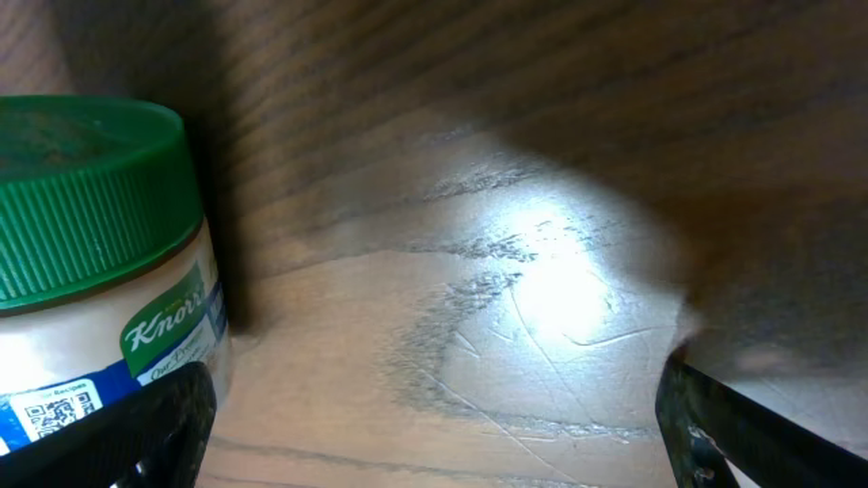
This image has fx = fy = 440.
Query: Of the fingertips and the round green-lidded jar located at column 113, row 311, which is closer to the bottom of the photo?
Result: the fingertips
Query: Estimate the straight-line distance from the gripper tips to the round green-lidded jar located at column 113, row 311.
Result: approximately 2.6 inches
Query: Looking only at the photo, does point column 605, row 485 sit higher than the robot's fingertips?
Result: no
